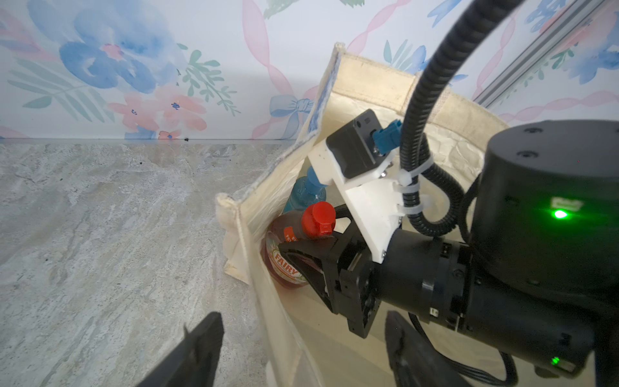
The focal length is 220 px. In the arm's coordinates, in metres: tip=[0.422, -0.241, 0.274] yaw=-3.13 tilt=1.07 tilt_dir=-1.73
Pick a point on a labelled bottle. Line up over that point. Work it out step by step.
Labelled bottle: at (310, 223)
Going straight down, the gripper lands at: (252, 339)
Error right in the image ≈ 0.028 m
Error up in the image ≈ 0.084 m
Image right, in the arm's axes = (cos(yaw), sin(yaw)) = (cos(-3.13), sin(-3.13)) = (-1.000, -0.012)
Image up, in the arm's axes = (-sin(yaw), cos(yaw)) = (0.012, -1.000)
Move = error right · image right + error up · image up = 0.028 · (-1.000, -0.012) + 0.084 · (0.012, -1.000) = (-0.027, -0.084) m
Goal = tip + move = (0.422, -0.241) + (-0.027, -0.084) = (0.395, -0.325) m
Length of the move = √((-0.027)² + (-0.084)²) = 0.088 m
Already lined up (within 0.02 m)? 0.088 ≥ 0.02, so no
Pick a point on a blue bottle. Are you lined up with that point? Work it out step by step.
Blue bottle: at (308, 192)
Going straight down, the gripper lands at: (252, 339)
Error right in the image ≈ 0.037 m
Error up in the image ≈ 0.142 m
Image right, in the arm's axes = (cos(yaw), sin(yaw)) = (cos(-3.13), sin(-3.13)) = (-1.000, -0.012)
Image up, in the arm's axes = (-sin(yaw), cos(yaw)) = (0.012, -1.000)
Move = error right · image right + error up · image up = 0.037 · (-1.000, -0.012) + 0.142 · (0.012, -1.000) = (-0.035, -0.142) m
Goal = tip + move = (0.422, -0.241) + (-0.035, -0.142) = (0.387, -0.383) m
Length of the move = √((-0.035)² + (-0.142)²) = 0.146 m
Lined up (within 0.02 m)? 0.146 ≥ 0.02, so no
